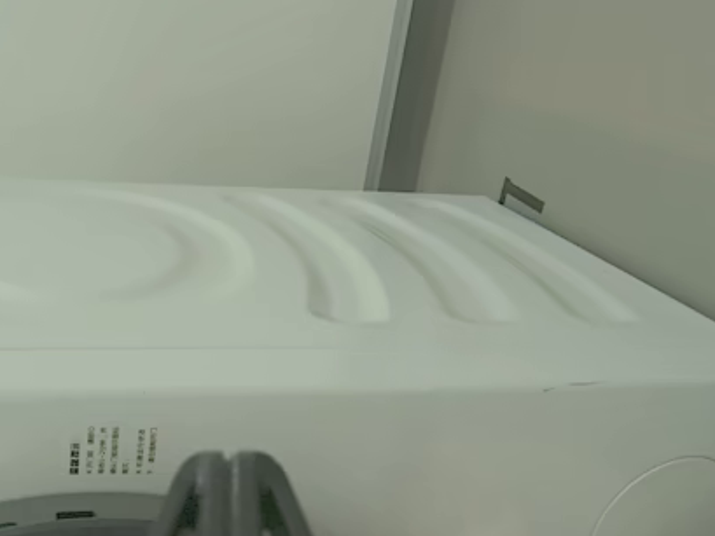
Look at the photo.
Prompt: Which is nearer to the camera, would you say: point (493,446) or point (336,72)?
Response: Point (493,446)

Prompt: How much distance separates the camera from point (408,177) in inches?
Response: Roughly 40.5 inches

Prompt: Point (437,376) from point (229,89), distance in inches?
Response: Roughly 22.3 inches

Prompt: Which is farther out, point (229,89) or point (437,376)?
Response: Point (229,89)

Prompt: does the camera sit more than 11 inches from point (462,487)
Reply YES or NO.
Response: YES

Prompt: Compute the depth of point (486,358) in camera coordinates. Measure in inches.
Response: Roughly 19.3 inches

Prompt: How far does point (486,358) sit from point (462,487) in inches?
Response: Roughly 2.9 inches

